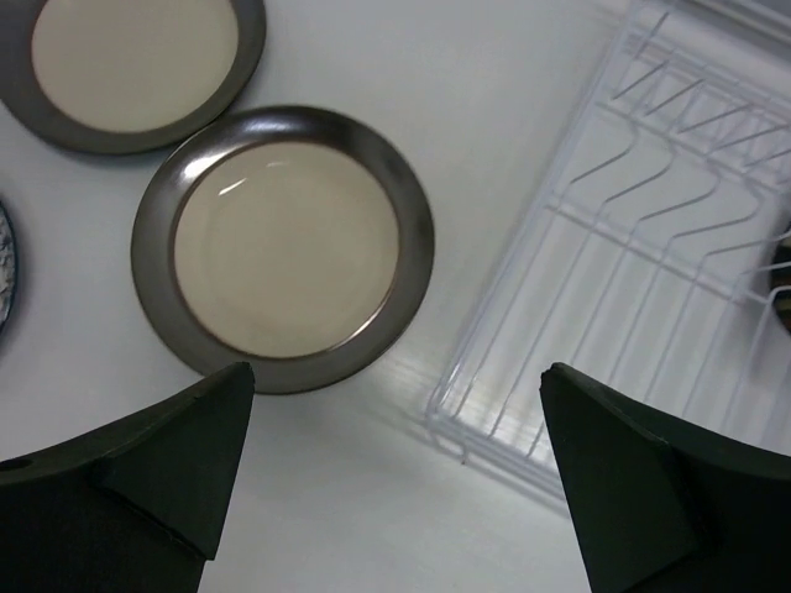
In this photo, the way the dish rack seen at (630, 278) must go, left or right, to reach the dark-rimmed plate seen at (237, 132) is left.
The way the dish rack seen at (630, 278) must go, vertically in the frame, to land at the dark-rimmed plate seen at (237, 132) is up.
